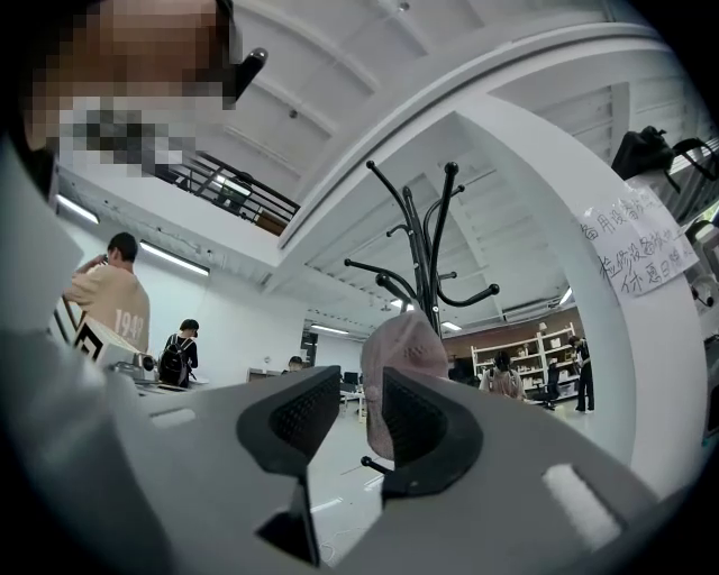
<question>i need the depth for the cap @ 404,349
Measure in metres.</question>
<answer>0.20 m</answer>
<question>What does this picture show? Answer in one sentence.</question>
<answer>A wide-angle view from a gripper looks into a large white room where people stand or sit around furniture and shelves, with an upper level behind a railing.</answer>
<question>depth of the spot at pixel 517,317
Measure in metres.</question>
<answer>3.06 m</answer>
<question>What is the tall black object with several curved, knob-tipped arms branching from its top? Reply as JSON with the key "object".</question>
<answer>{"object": "coat rack"}</answer>
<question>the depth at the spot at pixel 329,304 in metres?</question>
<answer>3.65 m</answer>
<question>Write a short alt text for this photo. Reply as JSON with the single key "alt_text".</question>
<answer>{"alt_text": "Fisheye view past gripper jaws of a bright white indoor workspace with several people in the background"}</answer>
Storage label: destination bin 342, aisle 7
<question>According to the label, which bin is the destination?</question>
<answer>Bin 342</answer>
